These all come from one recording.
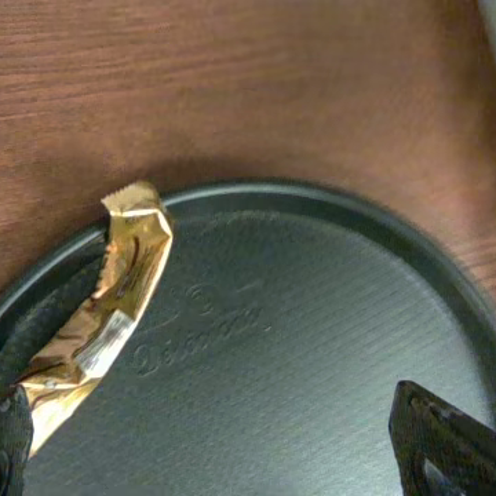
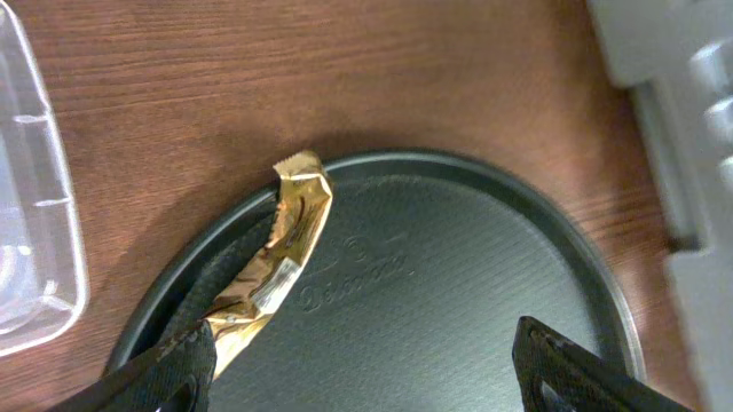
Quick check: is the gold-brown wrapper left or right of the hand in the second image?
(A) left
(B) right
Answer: (A) left
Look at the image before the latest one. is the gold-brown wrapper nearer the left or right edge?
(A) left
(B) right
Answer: (A) left
